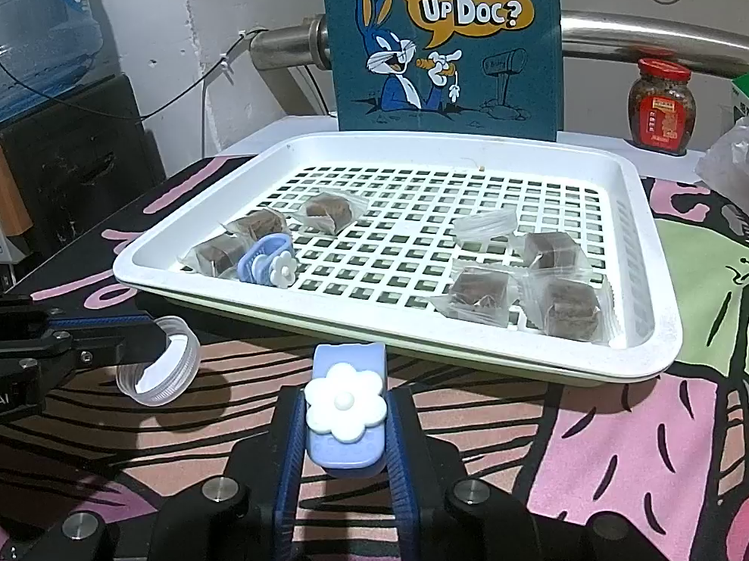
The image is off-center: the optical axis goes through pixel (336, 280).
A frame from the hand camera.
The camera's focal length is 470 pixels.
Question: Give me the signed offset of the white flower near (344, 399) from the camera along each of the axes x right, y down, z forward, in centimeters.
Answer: [0.1, 3.0, 11.6]

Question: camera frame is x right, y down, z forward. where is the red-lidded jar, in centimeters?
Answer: [34.7, -19.4, 39.2]

